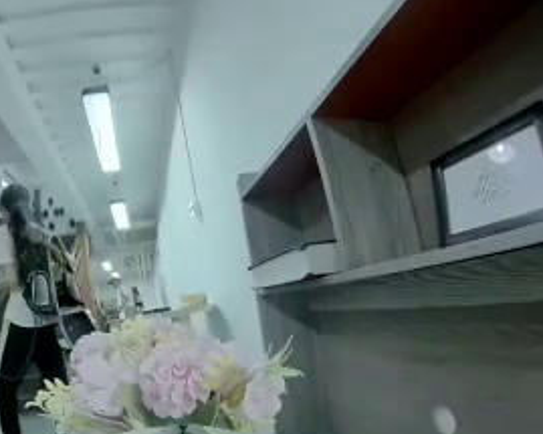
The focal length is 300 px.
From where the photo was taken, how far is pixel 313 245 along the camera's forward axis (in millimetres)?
420

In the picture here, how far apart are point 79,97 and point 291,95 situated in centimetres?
236.5

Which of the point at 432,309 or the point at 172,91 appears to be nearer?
the point at 432,309

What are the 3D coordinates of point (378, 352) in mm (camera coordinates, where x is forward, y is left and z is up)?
(493, -191, -220)

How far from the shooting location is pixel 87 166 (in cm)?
324.4

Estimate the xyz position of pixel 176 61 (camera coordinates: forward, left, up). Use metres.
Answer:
(1.941, 0.580, 1.064)

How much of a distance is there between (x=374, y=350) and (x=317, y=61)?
54.9 centimetres

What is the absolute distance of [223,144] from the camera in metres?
1.25

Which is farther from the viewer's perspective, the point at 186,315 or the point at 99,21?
the point at 99,21

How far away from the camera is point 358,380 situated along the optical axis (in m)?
0.53

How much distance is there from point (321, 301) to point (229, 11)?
38.97 inches

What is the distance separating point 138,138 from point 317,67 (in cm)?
293.3

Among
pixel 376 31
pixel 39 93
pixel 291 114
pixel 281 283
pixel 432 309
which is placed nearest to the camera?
pixel 376 31

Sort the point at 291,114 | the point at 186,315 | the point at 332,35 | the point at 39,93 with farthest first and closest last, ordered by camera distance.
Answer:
1. the point at 39,93
2. the point at 186,315
3. the point at 291,114
4. the point at 332,35

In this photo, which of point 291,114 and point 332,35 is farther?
point 291,114

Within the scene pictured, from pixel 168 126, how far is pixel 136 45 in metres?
0.72

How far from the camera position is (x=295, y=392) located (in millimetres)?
594

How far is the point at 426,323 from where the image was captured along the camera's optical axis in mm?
411

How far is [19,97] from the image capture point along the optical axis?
181.9 cm

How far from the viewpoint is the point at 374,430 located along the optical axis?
47.9 cm

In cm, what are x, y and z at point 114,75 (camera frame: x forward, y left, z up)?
(219.6, 118.0, 118.9)

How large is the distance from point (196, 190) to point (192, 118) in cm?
42.0

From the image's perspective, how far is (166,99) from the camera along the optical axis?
2.46m
